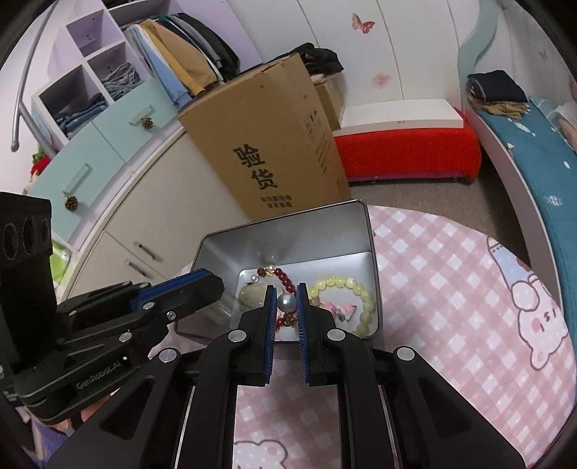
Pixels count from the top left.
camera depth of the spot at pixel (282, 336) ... 0.18 m
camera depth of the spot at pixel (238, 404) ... 0.15 m
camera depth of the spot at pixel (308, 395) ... 0.14 m
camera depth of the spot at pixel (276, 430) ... 0.13 m
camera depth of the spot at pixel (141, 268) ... 0.66 m
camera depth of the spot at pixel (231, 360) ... 0.07 m
